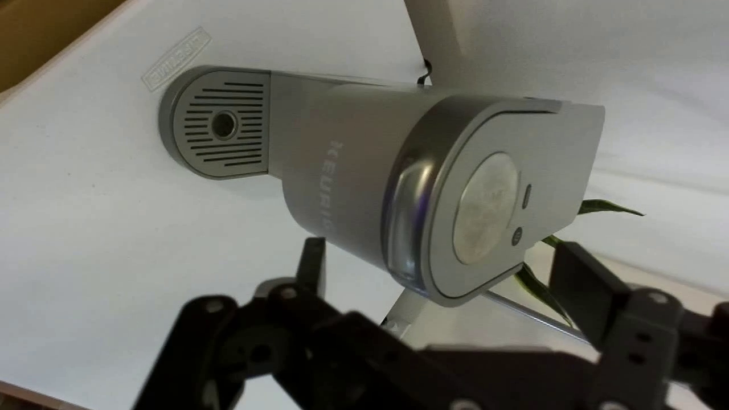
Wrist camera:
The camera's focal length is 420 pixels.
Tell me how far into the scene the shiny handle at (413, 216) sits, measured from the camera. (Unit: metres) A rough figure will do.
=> The depth is 0.19m.
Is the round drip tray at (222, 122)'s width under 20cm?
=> yes
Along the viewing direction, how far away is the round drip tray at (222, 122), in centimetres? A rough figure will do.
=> It's roughly 42cm from the lens.
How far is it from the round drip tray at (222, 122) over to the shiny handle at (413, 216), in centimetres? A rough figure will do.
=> Approximately 30cm.
